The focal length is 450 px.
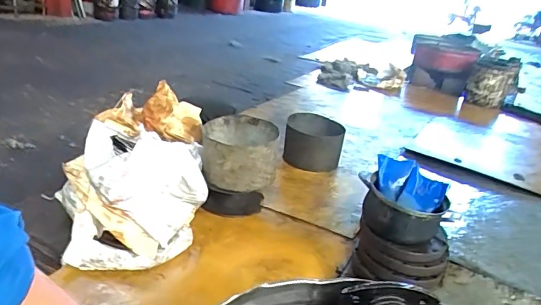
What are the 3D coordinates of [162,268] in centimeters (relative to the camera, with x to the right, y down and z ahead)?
(-33.5, 35.7, 138.0)

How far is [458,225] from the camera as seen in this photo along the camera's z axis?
5.468 ft

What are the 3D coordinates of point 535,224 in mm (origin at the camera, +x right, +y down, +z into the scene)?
(1071, 290, 1801)

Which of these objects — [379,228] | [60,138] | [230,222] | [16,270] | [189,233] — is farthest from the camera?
[60,138]

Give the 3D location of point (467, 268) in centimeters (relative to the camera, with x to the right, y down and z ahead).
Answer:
(63.0, 36.9, 142.4)

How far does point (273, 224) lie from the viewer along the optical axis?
1.64m

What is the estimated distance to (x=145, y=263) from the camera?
4.444 feet

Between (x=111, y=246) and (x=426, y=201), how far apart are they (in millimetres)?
948

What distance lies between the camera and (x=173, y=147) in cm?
159.4

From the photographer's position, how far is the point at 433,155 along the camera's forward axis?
2.25m

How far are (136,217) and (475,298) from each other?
1.06 m

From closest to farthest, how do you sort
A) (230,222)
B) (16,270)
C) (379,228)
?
(16,270) → (379,228) → (230,222)

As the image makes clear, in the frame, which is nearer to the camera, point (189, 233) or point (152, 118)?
point (189, 233)

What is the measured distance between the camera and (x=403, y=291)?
2.233ft

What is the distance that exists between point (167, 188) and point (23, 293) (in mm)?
1200

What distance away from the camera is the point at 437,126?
2.79m

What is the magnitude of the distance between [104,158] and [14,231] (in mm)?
1213

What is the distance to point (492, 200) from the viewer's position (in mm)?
1944

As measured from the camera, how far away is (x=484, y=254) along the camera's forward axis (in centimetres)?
154.6

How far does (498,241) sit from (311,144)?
84.5 centimetres

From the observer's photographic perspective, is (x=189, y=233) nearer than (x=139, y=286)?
No

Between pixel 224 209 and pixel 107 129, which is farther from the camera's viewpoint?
pixel 224 209

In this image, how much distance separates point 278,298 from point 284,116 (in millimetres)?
1948
